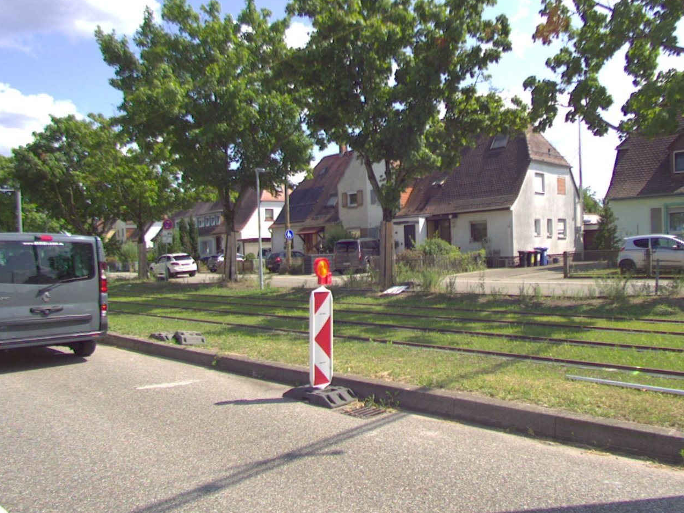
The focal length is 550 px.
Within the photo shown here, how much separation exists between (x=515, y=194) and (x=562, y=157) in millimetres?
6482

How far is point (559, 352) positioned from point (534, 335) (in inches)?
64.0

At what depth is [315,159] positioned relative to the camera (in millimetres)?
28393

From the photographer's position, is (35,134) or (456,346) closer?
(456,346)

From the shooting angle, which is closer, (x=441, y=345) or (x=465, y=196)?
(x=441, y=345)

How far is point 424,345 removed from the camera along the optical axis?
29.2 feet

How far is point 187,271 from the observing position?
3865 centimetres

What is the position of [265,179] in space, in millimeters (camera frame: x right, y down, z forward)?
(-3411, -3377, 25085)

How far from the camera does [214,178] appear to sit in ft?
81.9

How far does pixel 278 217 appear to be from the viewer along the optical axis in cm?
5380

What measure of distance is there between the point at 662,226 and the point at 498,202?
8.84m

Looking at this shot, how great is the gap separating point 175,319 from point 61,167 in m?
28.9

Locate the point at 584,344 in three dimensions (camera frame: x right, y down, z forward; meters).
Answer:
(3.77, 1.32, 8.26)

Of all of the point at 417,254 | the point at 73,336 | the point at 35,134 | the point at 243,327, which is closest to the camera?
the point at 73,336

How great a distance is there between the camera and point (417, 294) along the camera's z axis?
53.2 ft

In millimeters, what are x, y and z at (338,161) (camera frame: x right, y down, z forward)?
(-286, -7887, 47086)

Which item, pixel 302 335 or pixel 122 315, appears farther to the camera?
pixel 302 335

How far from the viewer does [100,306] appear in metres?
8.07

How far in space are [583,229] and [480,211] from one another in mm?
9571

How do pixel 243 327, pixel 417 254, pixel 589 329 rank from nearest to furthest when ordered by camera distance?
pixel 589 329
pixel 243 327
pixel 417 254

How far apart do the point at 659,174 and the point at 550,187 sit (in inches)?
314

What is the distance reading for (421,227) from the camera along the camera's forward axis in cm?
3332

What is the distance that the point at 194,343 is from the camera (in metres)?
8.99
